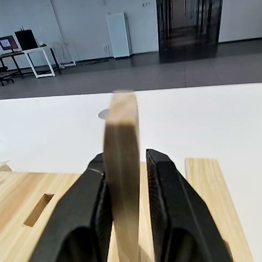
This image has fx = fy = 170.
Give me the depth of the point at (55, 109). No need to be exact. 0.46 m
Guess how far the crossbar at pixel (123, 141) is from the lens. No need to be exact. 0.06 m
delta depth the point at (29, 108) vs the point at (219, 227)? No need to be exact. 0.37 m
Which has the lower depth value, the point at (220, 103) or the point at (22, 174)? The point at (22, 174)
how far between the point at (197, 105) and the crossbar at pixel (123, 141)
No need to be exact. 0.33 m
